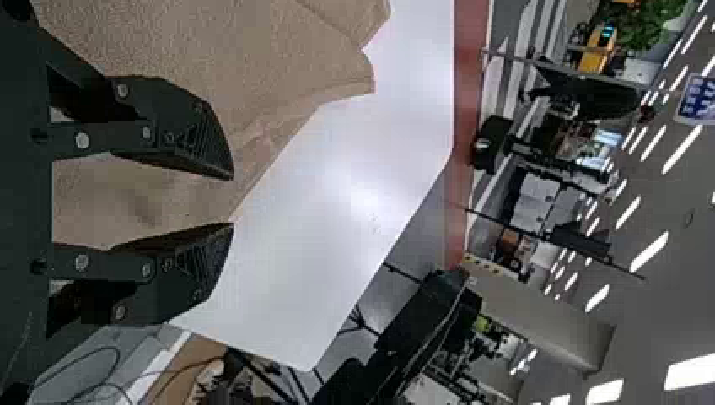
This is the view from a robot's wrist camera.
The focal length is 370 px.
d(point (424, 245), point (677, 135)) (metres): 6.06
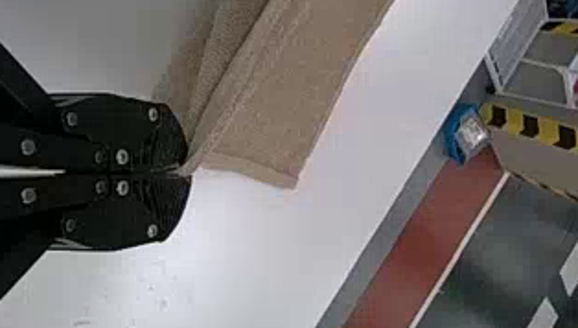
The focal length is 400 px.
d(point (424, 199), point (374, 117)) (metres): 1.94
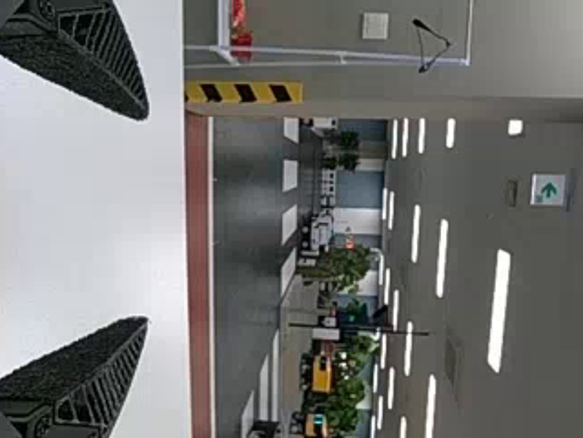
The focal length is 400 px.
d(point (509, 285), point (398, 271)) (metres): 5.43
